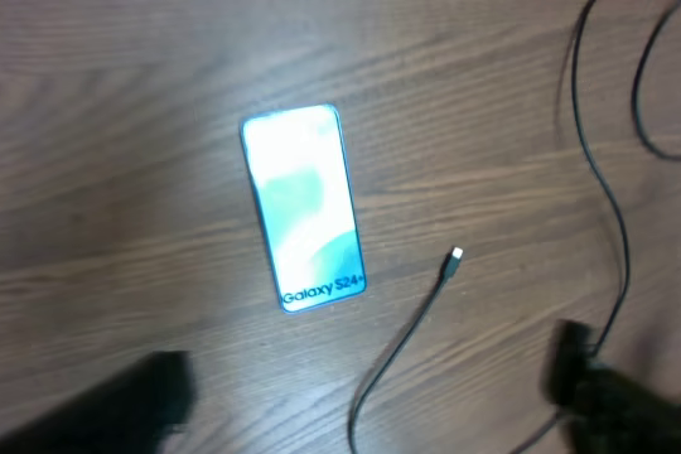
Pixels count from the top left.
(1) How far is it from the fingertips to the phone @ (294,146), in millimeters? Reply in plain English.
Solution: The distance from the fingertips to the phone is 250 mm.
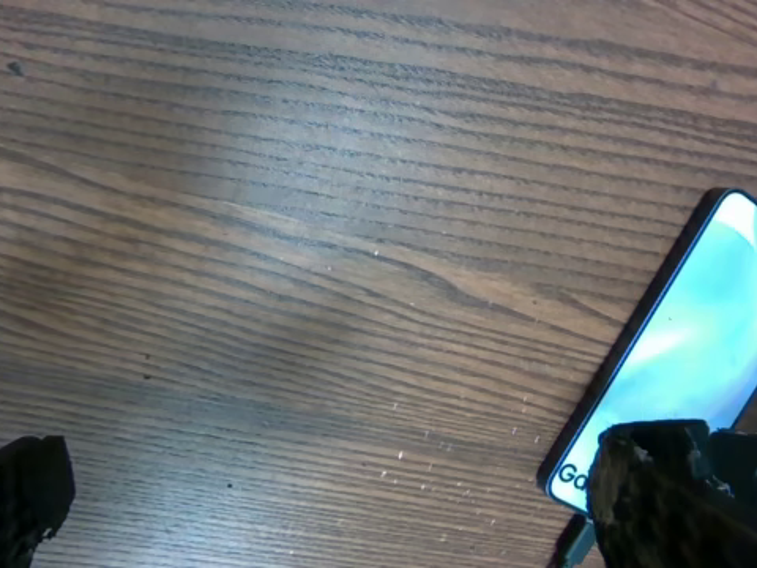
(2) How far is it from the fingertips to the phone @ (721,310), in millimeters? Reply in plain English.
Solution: The distance from the fingertips to the phone is 229 mm.
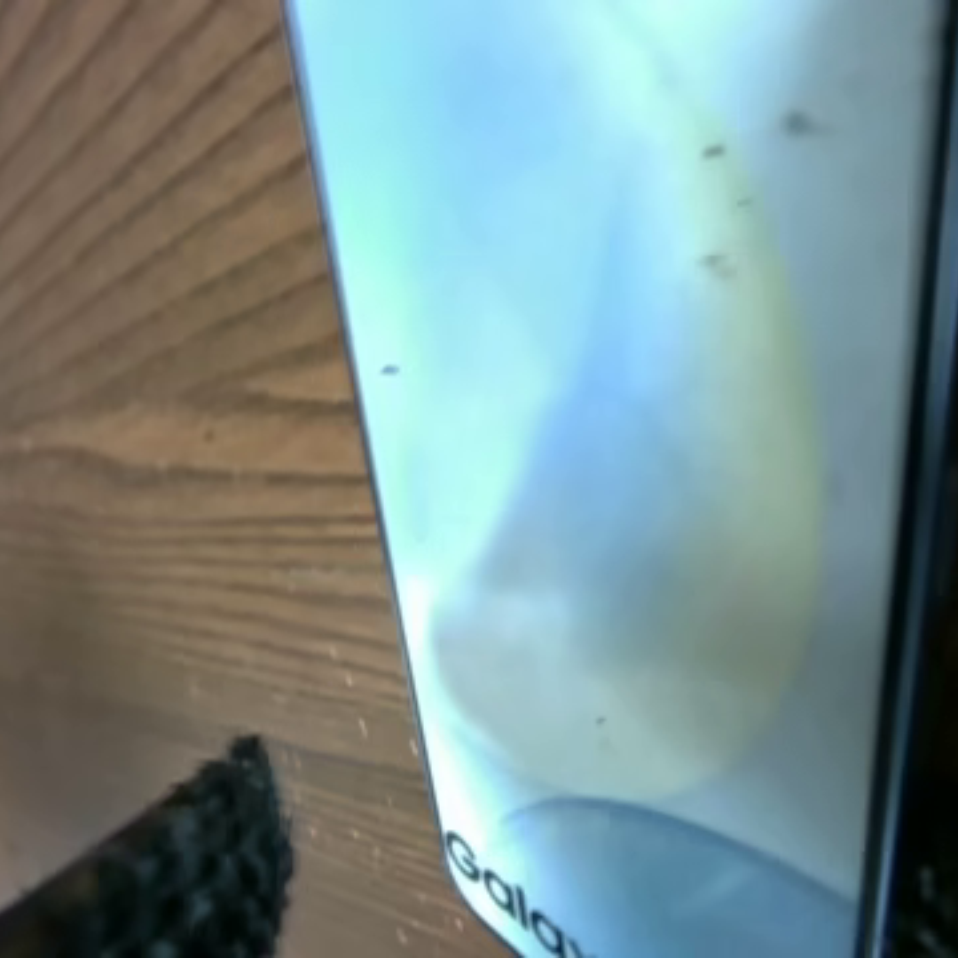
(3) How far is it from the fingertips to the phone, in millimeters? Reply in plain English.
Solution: The distance from the fingertips to the phone is 63 mm.
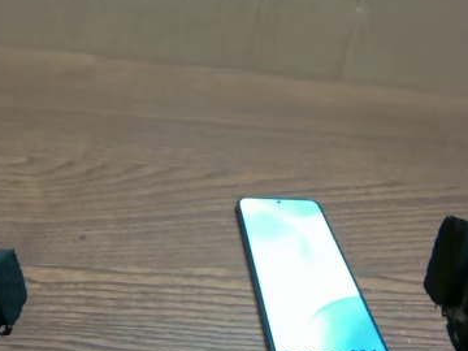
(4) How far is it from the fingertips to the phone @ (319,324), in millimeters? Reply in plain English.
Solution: The distance from the fingertips to the phone is 211 mm.
